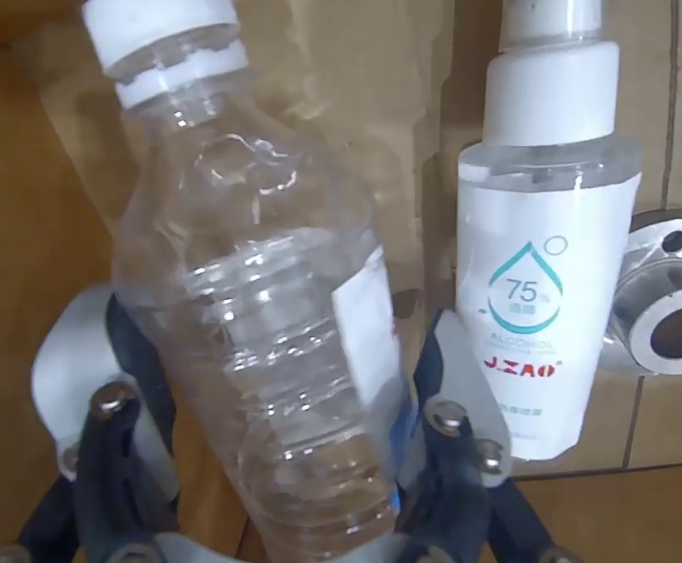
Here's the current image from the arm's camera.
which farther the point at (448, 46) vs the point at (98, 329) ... the point at (448, 46)
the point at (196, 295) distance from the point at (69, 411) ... 39 millimeters
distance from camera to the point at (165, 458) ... 79 millimeters
